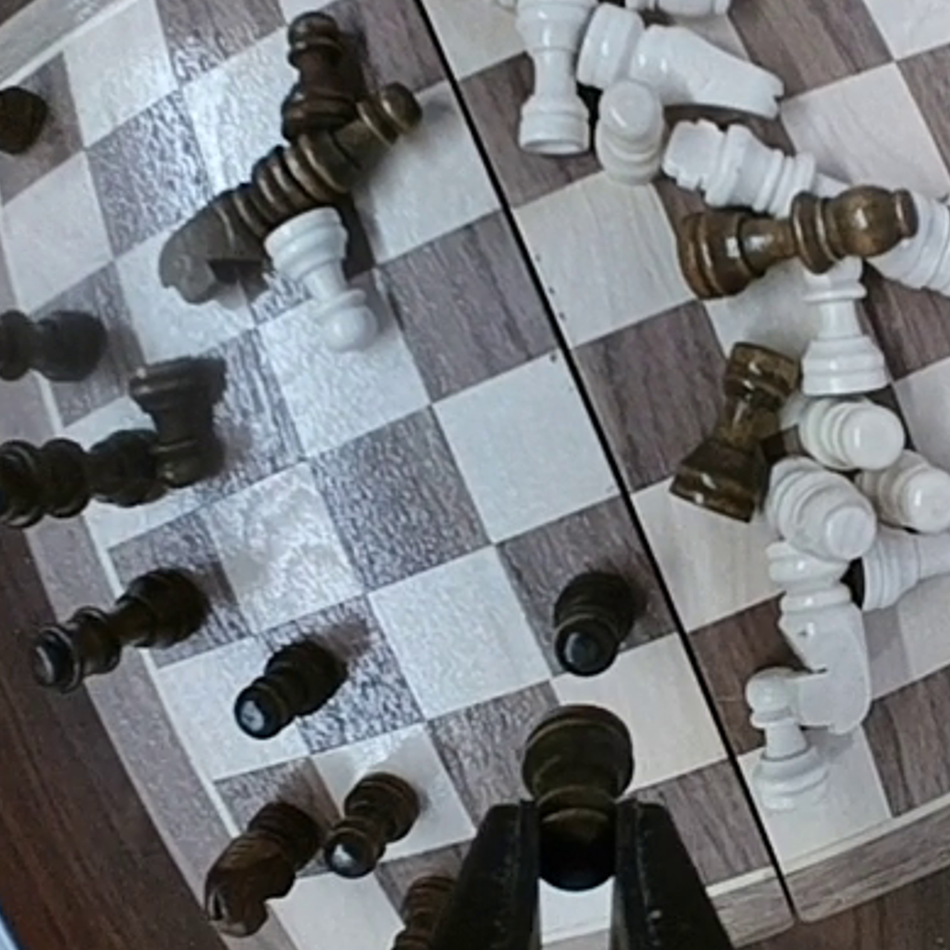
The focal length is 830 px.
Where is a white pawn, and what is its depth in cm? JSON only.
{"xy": [308, 247], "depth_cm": 15.2}
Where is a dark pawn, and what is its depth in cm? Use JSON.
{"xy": [162, 609], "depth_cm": 16.1}
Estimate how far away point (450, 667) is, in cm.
16.7
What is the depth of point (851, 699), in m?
0.139
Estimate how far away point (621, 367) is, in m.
0.161
